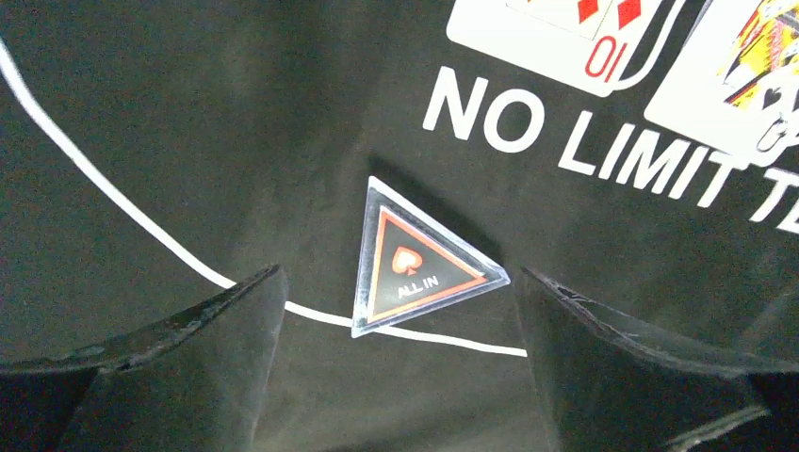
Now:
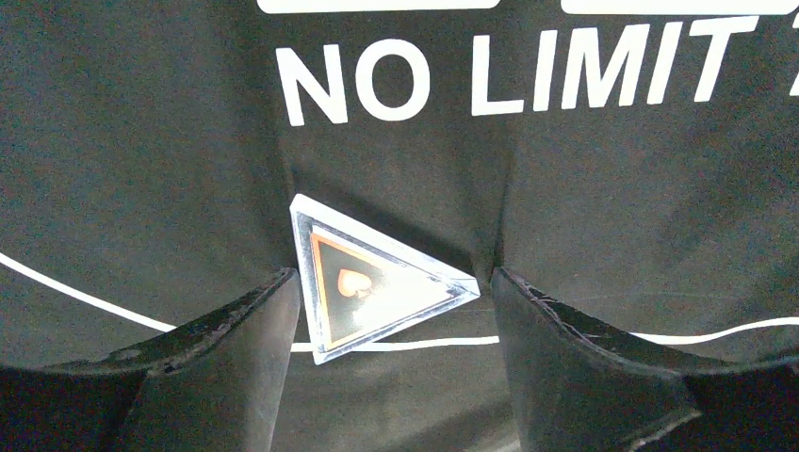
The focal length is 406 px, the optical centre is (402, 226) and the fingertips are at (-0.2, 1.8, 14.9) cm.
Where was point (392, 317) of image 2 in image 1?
[431, 297]
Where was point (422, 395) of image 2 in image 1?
[415, 387]
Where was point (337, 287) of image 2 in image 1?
[391, 263]
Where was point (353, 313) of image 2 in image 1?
[399, 289]
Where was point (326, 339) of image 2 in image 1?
[369, 311]
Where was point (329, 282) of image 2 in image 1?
[385, 256]
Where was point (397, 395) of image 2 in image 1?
[392, 384]
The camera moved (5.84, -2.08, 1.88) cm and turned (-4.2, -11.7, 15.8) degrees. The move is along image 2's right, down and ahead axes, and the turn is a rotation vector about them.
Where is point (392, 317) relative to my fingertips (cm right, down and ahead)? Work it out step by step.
Match in image 1: (431, 297)
Lens distortion: small
Without the rotation = (431, 297) rotated by (4.2, 11.7, -15.8) degrees = (530, 247)
Shift in x = 530 - 392 = 138 px
Pixels from centre = 530 - 402 = 128 px
Depth = (focal length * move right - pixels from centre * move ahead) / shift = (406 * 5.84 - 128 * 1.88) / 138 = (2371.04 - 240.64) / 138 = 2130.4 / 138 = 15.4 cm
Right of the camera = (x - centre x) * depth / focal length = (392 - 402) * 15.4 / 406 = -0.4 cm
Down from the camera = (y - centre y) * depth / focal length = (317 - 226) * 15.4 / 406 = 3.5 cm
From the fingertips = (right, down, depth) - fingertips = (-0.4, 3.5, 15.4) - (-0.2, 1.8, 14.9) = (-0.2, 1.7, 0.5) cm
Would closing now pinch that exact spot? maybe
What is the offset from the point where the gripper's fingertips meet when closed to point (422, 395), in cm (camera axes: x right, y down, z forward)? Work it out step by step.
Match in image 1: (415, 387)
Lens distortion: small
Without the rotation = (415, 387) rotated by (4.2, 11.7, -15.8) degrees = (538, 338)
Shift in x = 538 - 422 = 116 px
Pixels from centre = 538 - 402 = 136 px
Depth = (focal length * move right - pixels from centre * move ahead) / shift = (406 * 5.84 - 136 * 1.88) / 116 = (2371.04 - 255.68) / 116 = 2115.36 / 116 = 18.2 cm
Right of the camera = (x - centre x) * depth / focal length = (422 - 402) * 18.2 / 406 = 0.9 cm
Down from the camera = (y - centre y) * depth / focal length = (395 - 226) * 18.2 / 406 = 7.6 cm
From the fingertips = (right, down, depth) - fingertips = (0.9, 7.6, 18.2) - (-0.2, 1.8, 14.9) = (1.1, 5.8, 3.3) cm
Would closing now pinch that exact spot? no
